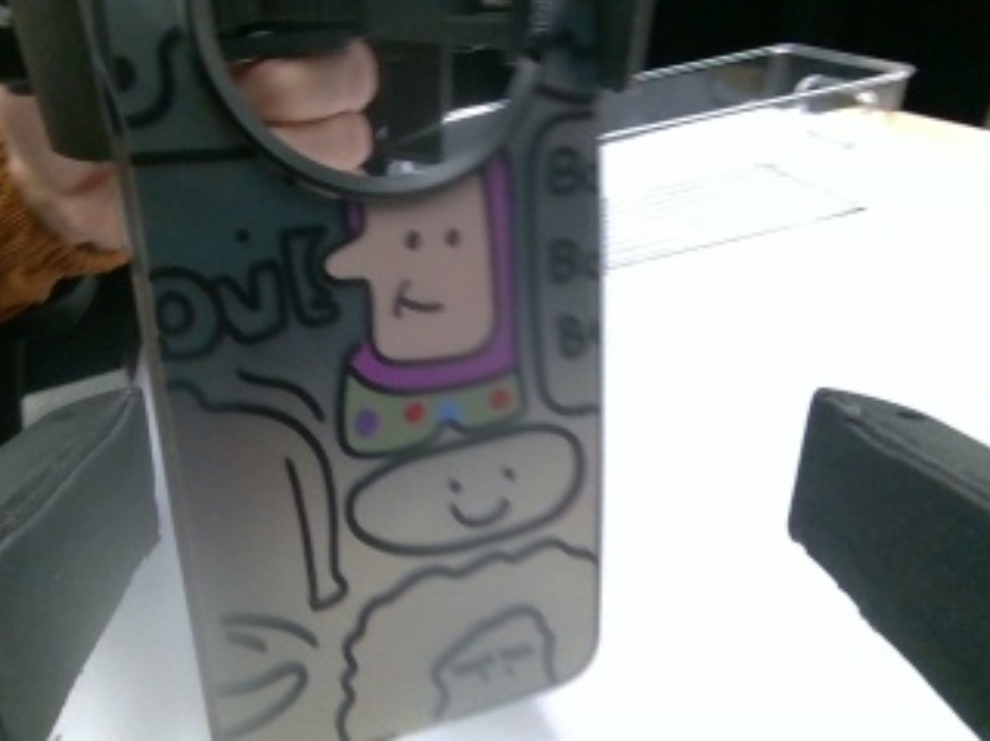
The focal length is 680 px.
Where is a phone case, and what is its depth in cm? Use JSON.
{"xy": [373, 323], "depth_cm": 9.1}
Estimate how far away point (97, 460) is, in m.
0.094
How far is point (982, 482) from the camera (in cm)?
8.0
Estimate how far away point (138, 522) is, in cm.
9.2
